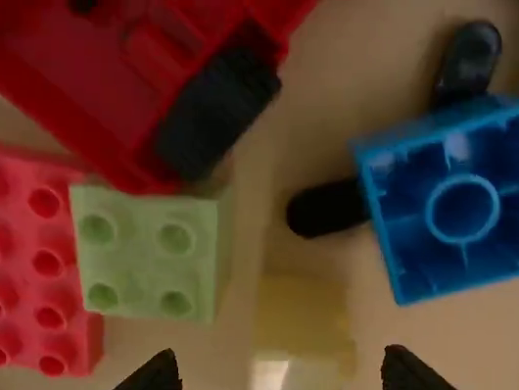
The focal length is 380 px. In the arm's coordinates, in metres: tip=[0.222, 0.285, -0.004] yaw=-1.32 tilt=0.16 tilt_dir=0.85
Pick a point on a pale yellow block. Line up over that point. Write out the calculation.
Pale yellow block: at (303, 320)
Where the gripper would land: (282, 368)
Error right in the picture ≈ 0.004 m
Error up in the picture ≈ 0.013 m
Picture right, in the arm's axes = (cos(yaw), sin(yaw)) = (cos(-1.32), sin(-1.32)) = (0.248, -0.969)
Picture up, in the arm's axes = (-sin(yaw), cos(yaw)) = (0.969, 0.248)
Move = error right × picture right + error up × picture up = 0.004 × (0.248, -0.969) + 0.013 × (0.969, 0.248) = (0.014, -0.001) m
Goal = tip + move = (0.222, 0.285) + (0.014, -0.001) = (0.236, 0.284) m
Distance to move = √(0.014² + (-0.001)²) = 0.014 m
Lined up before the move (within 0.02 m)? 0.014 < 0.02, so yes
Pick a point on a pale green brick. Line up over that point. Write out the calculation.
Pale green brick: at (146, 251)
Where the gripper would land: (282, 368)
Error right in the picture ≈ -0.031 m
Error up in the picture ≈ 0.031 m
Picture right, in the arm's axes = (cos(yaw), sin(yaw)) = (cos(-1.32), sin(-1.32)) = (0.248, -0.969)
Picture up, in the arm's axes = (-sin(yaw), cos(yaw)) = (0.969, 0.248)
Move = error right × picture right + error up × picture up = -0.031 × (0.248, -0.969) + 0.031 × (0.969, 0.248) = (0.022, 0.038) m
Goal = tip + move = (0.222, 0.285) + (0.022, 0.038) = (0.244, 0.323) m
Distance to move = √(0.022² + 0.038²) = 0.044 m
Lined up before the move (within 0.02 m)? 0.044 ≥ 0.02, so no
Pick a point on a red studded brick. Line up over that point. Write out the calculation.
Red studded brick: at (32, 257)
Where the gripper would land: (282, 368)
Error right in the picture ≈ -0.066 m
Error up in the picture ≈ 0.025 m
Picture right, in the arm's axes = (cos(yaw), sin(yaw)) = (cos(-1.32), sin(-1.32)) = (0.248, -0.969)
Picture up, in the arm's axes = (-sin(yaw), cos(yaw)) = (0.969, 0.248)
Move = error right × picture right + error up × picture up = -0.066 × (0.248, -0.969) + 0.025 × (0.969, 0.248) = (0.008, 0.070) m
Goal = tip + move = (0.222, 0.285) + (0.008, 0.070) = (0.230, 0.355) m
Distance to move = √(0.008² + 0.070²) = 0.070 m
Lined up before the move (within 0.02 m)? 0.070 ≥ 0.02, so no
